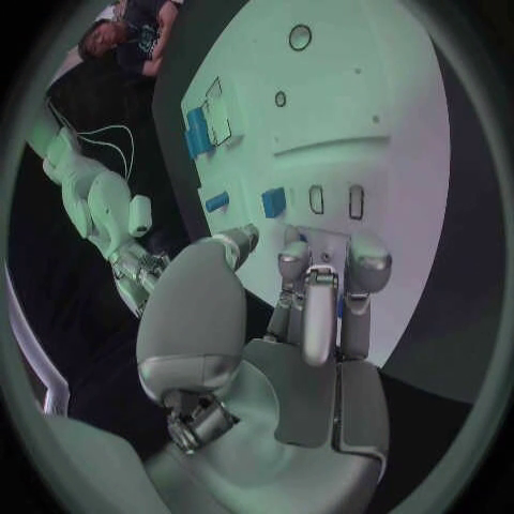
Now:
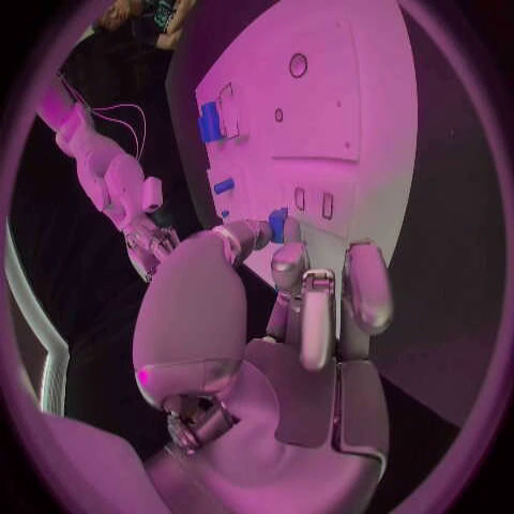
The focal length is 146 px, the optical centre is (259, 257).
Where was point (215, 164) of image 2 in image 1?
[206, 179]
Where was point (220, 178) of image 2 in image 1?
[211, 194]
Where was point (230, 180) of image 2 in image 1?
[224, 194]
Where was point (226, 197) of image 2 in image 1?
[220, 215]
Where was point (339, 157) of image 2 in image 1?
[367, 135]
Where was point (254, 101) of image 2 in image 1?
[247, 92]
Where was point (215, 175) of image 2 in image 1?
[207, 191]
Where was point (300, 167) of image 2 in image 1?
[313, 159]
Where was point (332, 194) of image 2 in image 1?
[361, 186]
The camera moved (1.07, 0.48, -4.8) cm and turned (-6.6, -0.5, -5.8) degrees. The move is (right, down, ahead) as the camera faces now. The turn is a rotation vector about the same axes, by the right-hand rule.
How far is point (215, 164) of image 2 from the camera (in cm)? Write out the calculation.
Match in image 1: (206, 179)
Lens distortion: too large to triangulate
Depth by eye ≈ 31.0 cm
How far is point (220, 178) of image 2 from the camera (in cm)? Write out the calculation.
Match in image 1: (211, 194)
Lens distortion: too large to triangulate
Depth by eye ≈ 31.7 cm
